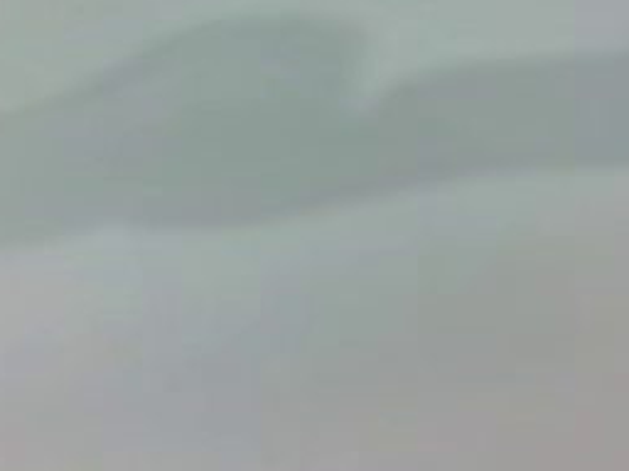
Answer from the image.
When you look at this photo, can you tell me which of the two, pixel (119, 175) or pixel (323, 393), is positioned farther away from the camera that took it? pixel (119, 175)
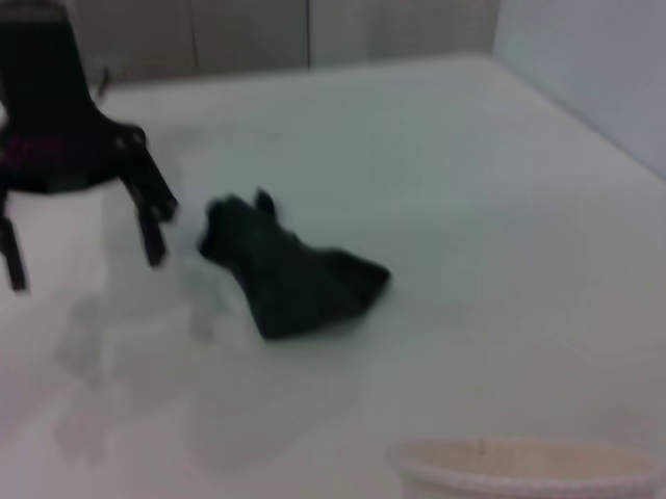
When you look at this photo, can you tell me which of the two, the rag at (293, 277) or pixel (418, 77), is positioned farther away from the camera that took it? pixel (418, 77)
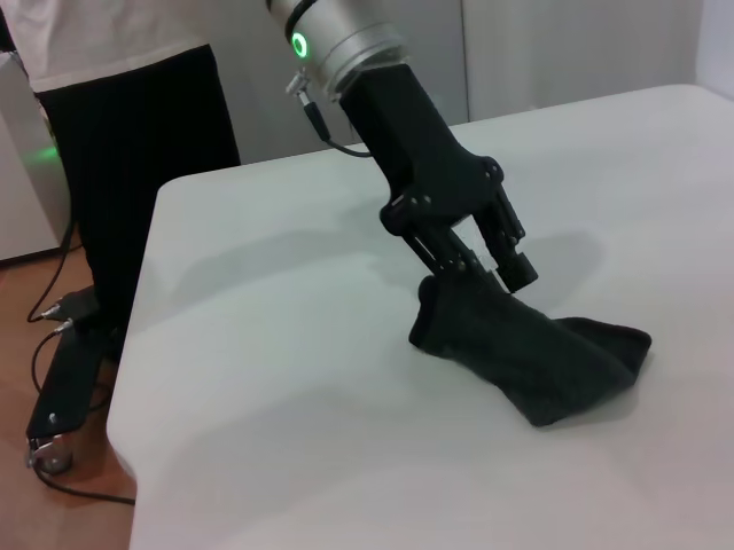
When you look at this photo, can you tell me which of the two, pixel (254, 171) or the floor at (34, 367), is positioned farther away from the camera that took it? the floor at (34, 367)
